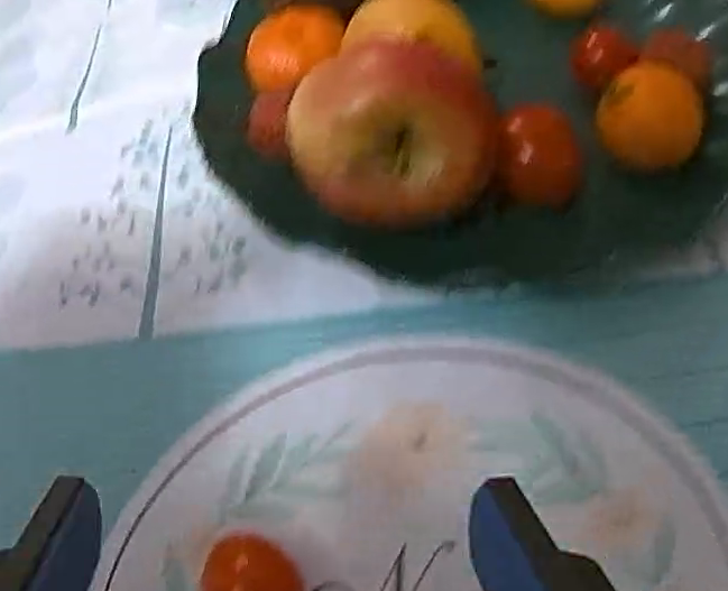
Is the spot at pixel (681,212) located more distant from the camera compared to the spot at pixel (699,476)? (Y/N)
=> Y
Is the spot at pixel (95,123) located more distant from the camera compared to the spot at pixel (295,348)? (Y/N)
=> Y
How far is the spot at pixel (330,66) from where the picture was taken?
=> Approx. 20.4 centimeters
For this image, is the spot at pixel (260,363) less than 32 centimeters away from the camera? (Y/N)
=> Y
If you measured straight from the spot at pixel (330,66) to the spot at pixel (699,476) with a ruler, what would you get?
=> Approx. 16.5 centimeters
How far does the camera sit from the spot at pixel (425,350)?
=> Approx. 21.9 centimeters
